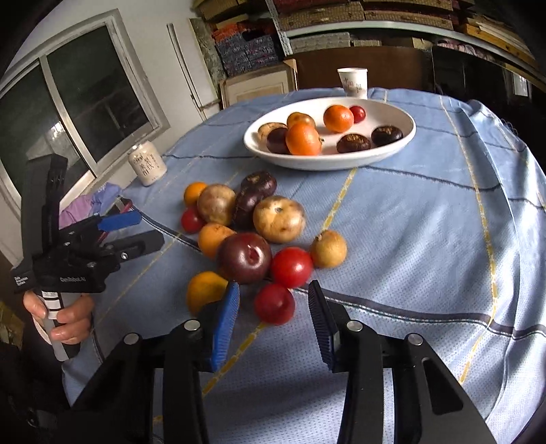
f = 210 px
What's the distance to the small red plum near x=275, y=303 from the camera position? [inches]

4.9 inches

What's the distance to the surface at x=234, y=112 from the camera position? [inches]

23.0 inches

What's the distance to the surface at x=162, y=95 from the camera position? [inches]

41.7 inches

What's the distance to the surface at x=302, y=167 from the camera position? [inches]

8.6 inches

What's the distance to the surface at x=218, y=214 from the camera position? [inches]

7.6 inches

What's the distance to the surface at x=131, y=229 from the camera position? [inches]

11.2 inches

